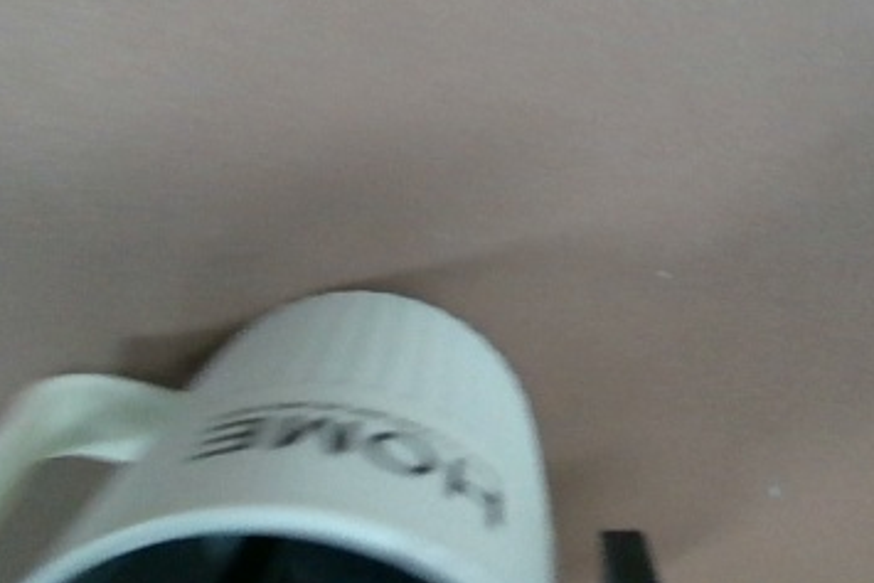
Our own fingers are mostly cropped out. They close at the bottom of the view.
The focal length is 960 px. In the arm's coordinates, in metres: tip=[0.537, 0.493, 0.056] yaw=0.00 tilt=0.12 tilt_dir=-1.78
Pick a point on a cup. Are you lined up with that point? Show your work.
Cup: at (360, 436)
Where the gripper would land: (467, 427)
Gap right in the image: about -0.011 m
Gap up in the image: about 0.033 m
Image right, in the arm's axes = (cos(yaw), sin(yaw)) = (cos(0.00), sin(0.00)) = (1.000, 0.000)
Image up, in the arm's axes = (-sin(yaw), cos(yaw)) = (0.000, 1.000)
Move = gap right * image right + gap up * image up = -0.011 * (1.000, 0.000) + 0.033 * (0.000, 1.000) = (-0.011, 0.033) m
New position = tip + move = (0.537, 0.493) + (-0.011, 0.033) = (0.526, 0.526) m
Distance to move = sqrt((-0.011)^2 + 0.033^2) = 0.035 m
Lined up (within 0.02 m)? 0.035 >= 0.02, so no
